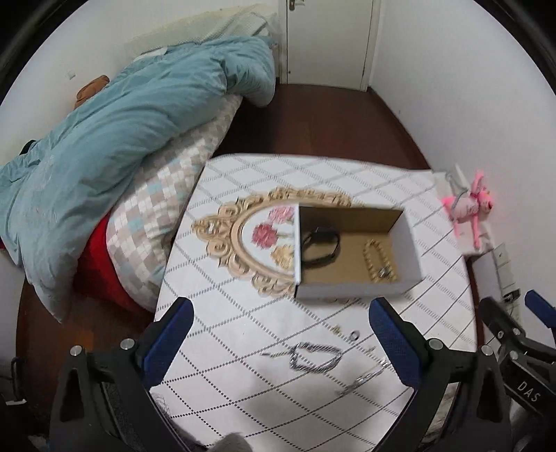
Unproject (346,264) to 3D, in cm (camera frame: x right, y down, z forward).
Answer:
(10.5, 4.4, 32.5)

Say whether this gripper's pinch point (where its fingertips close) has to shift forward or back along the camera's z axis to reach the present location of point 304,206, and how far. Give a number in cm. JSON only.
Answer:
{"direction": "forward", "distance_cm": 17.1}

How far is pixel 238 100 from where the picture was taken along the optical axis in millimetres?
747

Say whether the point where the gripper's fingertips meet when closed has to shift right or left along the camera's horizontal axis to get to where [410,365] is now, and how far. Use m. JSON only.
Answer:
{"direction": "right", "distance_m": 0.052}

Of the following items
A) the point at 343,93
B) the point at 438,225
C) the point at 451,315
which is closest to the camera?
the point at 451,315

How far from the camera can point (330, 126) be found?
132.9 cm

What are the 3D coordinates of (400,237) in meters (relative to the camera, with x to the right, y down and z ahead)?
(0.195, 0.002, 0.305)

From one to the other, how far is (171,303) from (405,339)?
0.321 m

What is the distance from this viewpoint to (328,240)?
34.6 centimetres

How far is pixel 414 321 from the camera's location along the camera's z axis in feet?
0.888

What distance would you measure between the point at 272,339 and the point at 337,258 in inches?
6.24

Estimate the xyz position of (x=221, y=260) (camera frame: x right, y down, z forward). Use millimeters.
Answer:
(-94, 38, 333)

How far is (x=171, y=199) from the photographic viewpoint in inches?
15.57

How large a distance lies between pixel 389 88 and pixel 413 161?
78.7cm

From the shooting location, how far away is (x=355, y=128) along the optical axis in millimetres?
1327

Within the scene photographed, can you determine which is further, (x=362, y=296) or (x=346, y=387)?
(x=362, y=296)

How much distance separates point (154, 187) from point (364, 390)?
0.515 m

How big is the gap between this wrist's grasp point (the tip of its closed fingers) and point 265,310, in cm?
17.7

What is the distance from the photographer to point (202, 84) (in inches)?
16.41

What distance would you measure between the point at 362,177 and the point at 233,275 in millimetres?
333

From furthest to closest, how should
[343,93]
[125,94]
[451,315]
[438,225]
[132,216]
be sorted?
[343,93]
[125,94]
[438,225]
[132,216]
[451,315]

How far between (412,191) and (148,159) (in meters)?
0.622

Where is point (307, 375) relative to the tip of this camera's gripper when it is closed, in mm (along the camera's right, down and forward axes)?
(37, 152, 111)

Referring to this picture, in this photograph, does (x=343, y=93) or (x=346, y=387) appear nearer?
(x=346, y=387)

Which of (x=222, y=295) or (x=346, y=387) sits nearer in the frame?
(x=346, y=387)

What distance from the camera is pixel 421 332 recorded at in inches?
10.25

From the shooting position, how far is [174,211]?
396 mm
